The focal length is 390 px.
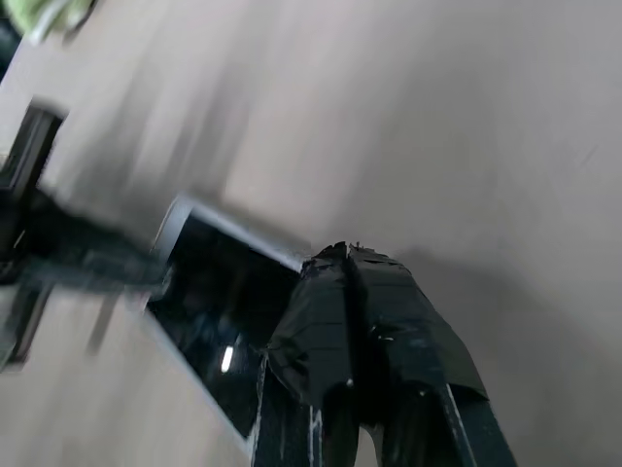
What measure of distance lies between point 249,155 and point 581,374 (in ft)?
0.468

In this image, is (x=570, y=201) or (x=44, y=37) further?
(x=44, y=37)

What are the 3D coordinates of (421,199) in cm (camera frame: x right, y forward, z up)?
(3.4, 11.5, 1.0)

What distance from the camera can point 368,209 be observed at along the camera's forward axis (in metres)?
0.126

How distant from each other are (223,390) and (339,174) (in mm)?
89

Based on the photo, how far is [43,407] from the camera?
0.208 meters

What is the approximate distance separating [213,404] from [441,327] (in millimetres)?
108

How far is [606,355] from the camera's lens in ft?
0.259

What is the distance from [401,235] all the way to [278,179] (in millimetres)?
62

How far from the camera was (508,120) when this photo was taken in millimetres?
106

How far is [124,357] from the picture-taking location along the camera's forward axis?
183 mm

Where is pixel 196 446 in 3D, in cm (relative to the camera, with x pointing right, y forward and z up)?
(-4.1, 14.2, -7.9)

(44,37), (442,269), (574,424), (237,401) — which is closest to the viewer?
(574,424)

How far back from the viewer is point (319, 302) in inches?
2.68

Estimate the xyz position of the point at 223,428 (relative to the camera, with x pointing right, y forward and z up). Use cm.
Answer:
(-3.0, 13.5, -6.9)

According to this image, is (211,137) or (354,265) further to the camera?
(211,137)

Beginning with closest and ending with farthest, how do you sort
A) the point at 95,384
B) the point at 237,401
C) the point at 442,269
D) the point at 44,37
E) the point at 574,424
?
the point at 574,424
the point at 442,269
the point at 237,401
the point at 95,384
the point at 44,37

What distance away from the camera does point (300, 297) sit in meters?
0.072

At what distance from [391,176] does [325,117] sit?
0.144ft

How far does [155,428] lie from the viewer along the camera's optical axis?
160 millimetres

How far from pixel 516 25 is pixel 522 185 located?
0.051m

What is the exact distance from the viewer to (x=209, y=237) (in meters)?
0.167

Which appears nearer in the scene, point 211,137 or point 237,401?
point 237,401
